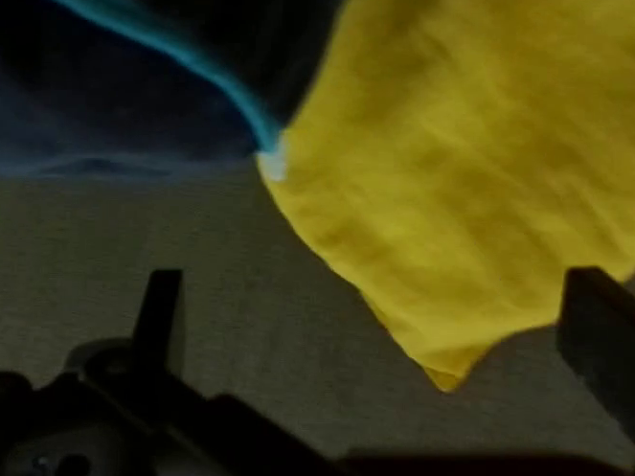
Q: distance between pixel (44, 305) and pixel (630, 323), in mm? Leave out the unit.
378
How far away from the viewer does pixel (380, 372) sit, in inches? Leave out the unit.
15
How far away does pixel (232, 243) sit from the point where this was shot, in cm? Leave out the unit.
43
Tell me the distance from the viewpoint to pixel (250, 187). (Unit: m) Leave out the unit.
0.44
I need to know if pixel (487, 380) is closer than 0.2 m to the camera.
No.
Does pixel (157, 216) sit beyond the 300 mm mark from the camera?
Yes.
